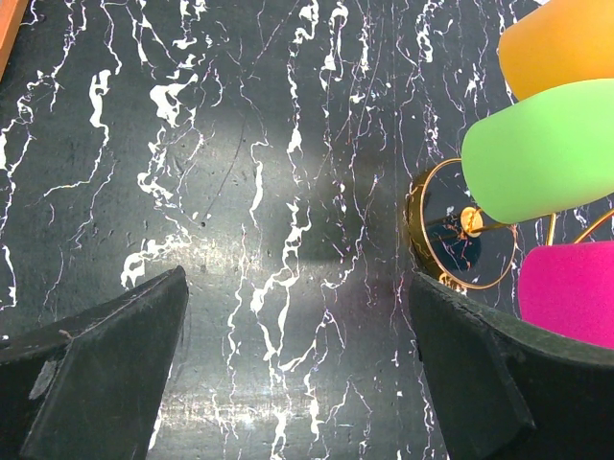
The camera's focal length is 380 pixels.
Which has more distance from the camera: the spot at pixel (480, 135) or the spot at pixel (567, 180)? Answer: the spot at pixel (480, 135)
Which has more distance from the camera: the spot at pixel (66, 130) or the spot at pixel (226, 86)? Answer: the spot at pixel (226, 86)
Which has more distance from the camera: the spot at pixel (431, 368) or the spot at pixel (76, 18)? Answer: the spot at pixel (76, 18)
How far into the scene is the spot at pixel (257, 247), counting from the camera? Answer: about 341 mm
Determine the distance from the spot at pixel (431, 368) to the spot at pixel (257, 247). Answer: about 236 mm
Now find how far the spot at pixel (480, 135) is from the spot at pixel (76, 18). Answer: about 334 mm
